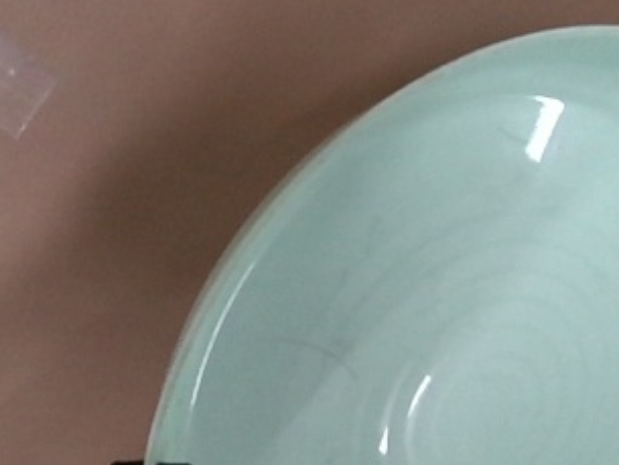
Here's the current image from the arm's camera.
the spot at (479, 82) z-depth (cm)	16.3
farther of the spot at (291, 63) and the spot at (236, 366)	spot at (291, 63)
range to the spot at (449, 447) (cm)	20.0
